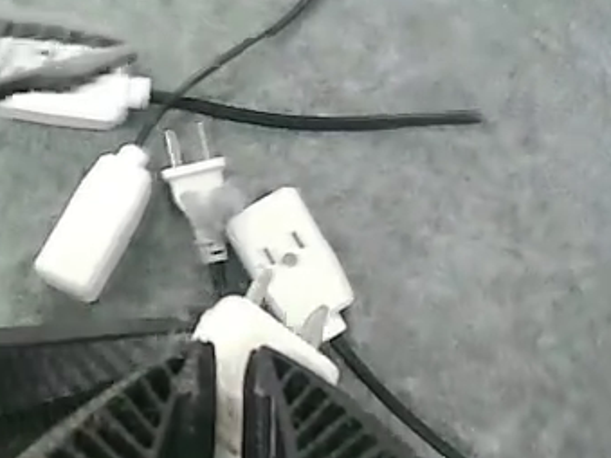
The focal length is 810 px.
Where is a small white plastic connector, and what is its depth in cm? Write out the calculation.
Location: (89, 238)
Endpoints: (61, 288), (141, 147)
Apparent size = √((141 − 61)² + (288 − 147)²) = 162 px
Actual size ≈ 5.7 cm
Depth = focal length × actual size / apparent size = 810 × 5.7 / 162 = 28.5 cm
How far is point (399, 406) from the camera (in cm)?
30.5
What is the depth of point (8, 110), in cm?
29.8
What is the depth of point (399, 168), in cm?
32.4
